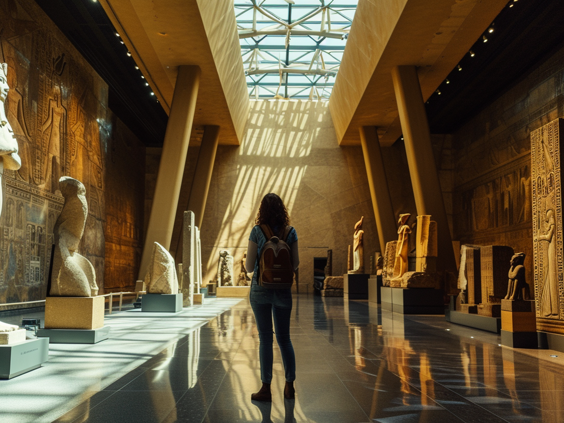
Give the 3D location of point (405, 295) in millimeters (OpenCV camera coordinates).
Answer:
(3543, 2402, 15059)

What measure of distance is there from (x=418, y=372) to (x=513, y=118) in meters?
23.3

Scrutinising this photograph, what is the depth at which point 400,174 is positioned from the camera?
3384 centimetres

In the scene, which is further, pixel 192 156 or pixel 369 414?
pixel 192 156

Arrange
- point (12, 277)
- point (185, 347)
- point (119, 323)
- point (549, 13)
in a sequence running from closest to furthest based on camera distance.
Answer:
point (185, 347), point (119, 323), point (12, 277), point (549, 13)

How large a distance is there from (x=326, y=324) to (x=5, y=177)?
10.2 meters

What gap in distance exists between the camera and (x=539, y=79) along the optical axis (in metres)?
23.3

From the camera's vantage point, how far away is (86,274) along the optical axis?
8.41 meters

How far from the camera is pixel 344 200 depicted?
32.6 m

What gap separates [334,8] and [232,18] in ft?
27.0

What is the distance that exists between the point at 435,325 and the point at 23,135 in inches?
527

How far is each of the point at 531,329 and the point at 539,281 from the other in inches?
31.7

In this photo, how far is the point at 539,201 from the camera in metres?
8.30

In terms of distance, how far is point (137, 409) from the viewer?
13.3ft

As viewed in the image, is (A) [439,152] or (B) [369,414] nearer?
(B) [369,414]

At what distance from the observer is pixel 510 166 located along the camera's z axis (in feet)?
85.5

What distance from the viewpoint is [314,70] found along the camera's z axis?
31.0 metres

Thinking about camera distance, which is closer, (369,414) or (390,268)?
(369,414)

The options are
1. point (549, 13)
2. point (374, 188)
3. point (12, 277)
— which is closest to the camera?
point (12, 277)

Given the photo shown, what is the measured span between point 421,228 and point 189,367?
1203cm

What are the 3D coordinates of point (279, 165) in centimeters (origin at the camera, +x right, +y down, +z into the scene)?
(-19, -293, 3292)

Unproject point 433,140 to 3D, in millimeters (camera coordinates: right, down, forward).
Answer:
(9771, -4583, 34028)

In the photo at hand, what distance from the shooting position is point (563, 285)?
7.61 metres
